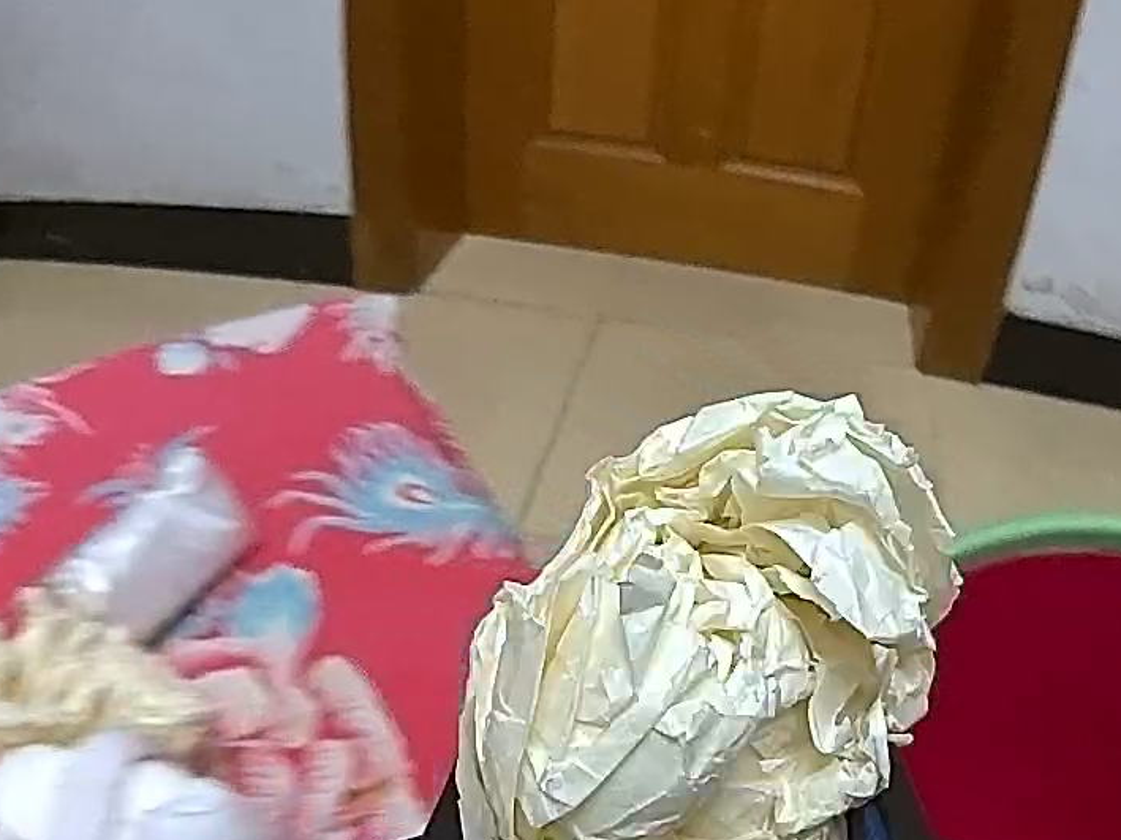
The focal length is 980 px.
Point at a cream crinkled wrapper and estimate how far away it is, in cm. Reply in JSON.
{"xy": [707, 676], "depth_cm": 9.4}
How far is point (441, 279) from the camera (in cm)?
150.8
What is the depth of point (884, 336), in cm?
150.6
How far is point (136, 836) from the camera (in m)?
0.15
